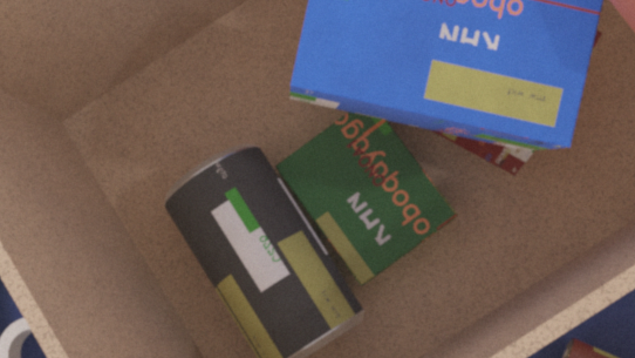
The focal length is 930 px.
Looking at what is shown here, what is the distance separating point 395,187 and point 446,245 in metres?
0.052

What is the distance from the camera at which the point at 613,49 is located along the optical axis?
570mm

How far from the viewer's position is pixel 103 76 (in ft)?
1.867

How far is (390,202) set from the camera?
0.544m

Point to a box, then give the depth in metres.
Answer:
(366, 193), 0.546 metres

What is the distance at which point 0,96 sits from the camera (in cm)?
49.5

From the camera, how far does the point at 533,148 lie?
0.464 metres

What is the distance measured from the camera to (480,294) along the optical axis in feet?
1.832

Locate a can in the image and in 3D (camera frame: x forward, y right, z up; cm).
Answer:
(261, 257), at (50.6, -3.0, -4.3)

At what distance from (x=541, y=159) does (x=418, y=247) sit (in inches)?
3.61

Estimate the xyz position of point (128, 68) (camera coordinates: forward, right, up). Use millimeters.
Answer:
(580, -118, 69)

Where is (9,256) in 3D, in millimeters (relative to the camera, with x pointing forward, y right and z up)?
(363, -121, -30)

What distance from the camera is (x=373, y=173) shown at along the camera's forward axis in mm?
547

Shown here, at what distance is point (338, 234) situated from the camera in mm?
544
